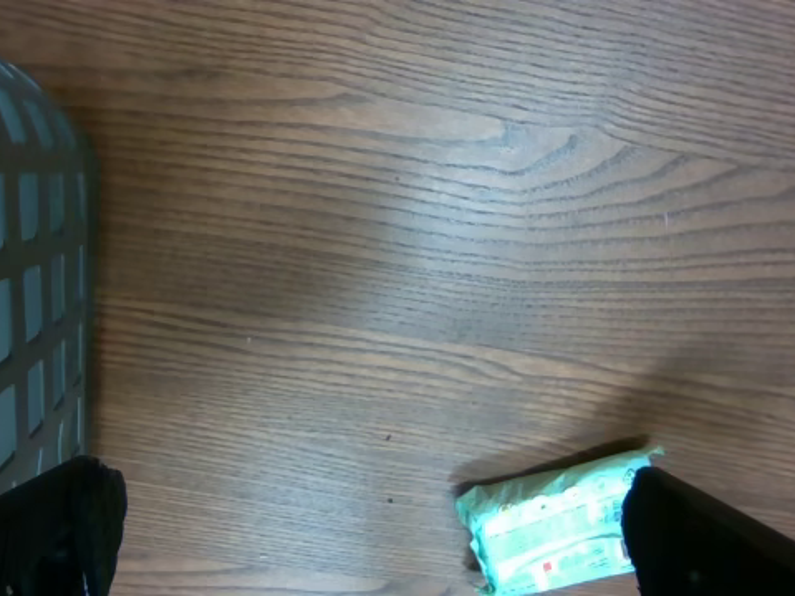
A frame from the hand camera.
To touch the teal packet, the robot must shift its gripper 9.6 centimetres to the right, 16.9 centimetres down and 14.4 centimetres forward.
